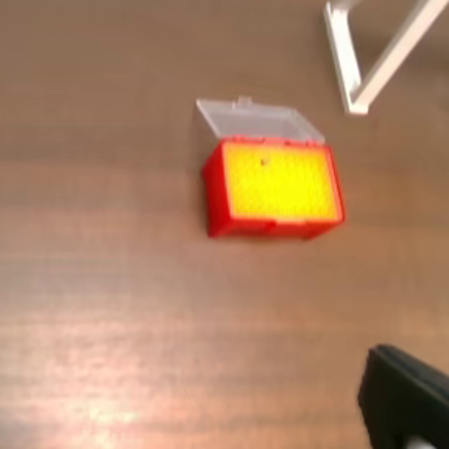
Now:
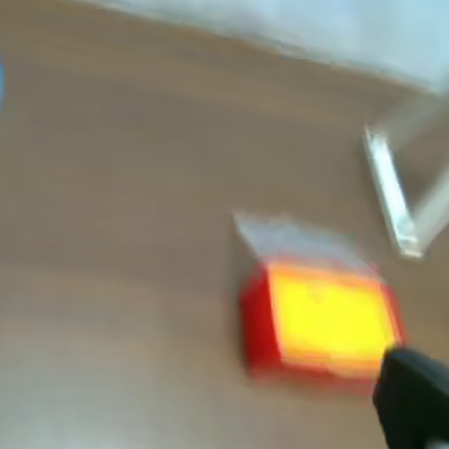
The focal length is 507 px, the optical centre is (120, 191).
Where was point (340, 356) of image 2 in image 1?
[285, 209]
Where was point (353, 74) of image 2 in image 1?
out of view
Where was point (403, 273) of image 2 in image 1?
[349, 129]
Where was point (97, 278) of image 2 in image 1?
[73, 163]
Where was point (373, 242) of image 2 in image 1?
[325, 104]
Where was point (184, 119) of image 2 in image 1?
[146, 3]
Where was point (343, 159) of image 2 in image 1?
[302, 28]
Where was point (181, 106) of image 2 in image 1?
out of view
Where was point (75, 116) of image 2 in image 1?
[39, 12]
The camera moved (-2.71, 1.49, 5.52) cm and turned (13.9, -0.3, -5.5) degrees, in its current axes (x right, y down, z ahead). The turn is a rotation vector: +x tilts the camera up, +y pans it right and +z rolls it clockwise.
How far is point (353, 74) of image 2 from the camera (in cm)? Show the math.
Match in image 1: out of view, so can't triangulate
Depth by eye ≈ 76.0 cm
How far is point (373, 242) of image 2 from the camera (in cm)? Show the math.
Match in image 1: (325, 104)
Lens distortion: small
Corrected for the turn = (325, 104) rotated by (-13.9, 0.3, 5.5) degrees = (328, 248)
Disparity in x = 328 − 373 = -45 px
Pixels from centre = 328 − 120 = 208 px
Depth = (focal length × move right − pixels from centre × move ahead) / disparity = (507 × (-2.71) − 208 × 5.52) / (-45) = (-1373.97 − 1148.16) / (-45) = -2522.13 / (-45) = 56.0 cm
